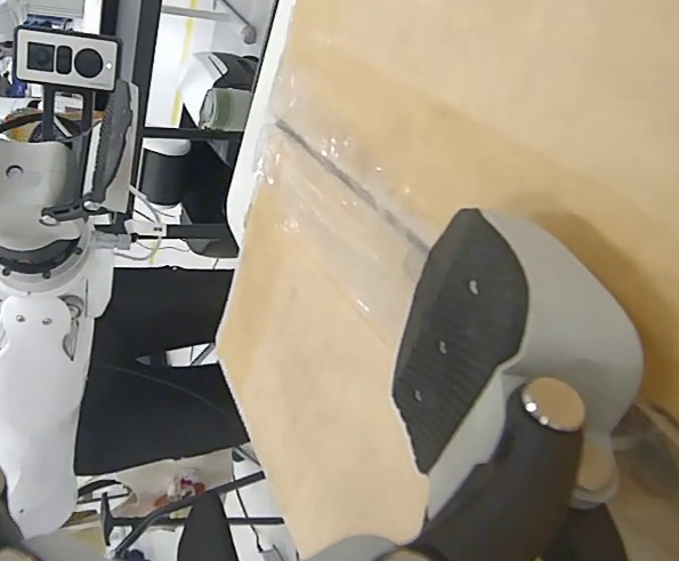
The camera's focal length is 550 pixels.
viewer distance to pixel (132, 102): 0.24 m.
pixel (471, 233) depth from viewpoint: 0.10 m.
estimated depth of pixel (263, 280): 0.22 m.
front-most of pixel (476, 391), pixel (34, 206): Pixel (476, 391).
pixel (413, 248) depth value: 0.14 m.
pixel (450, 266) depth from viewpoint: 0.10 m.
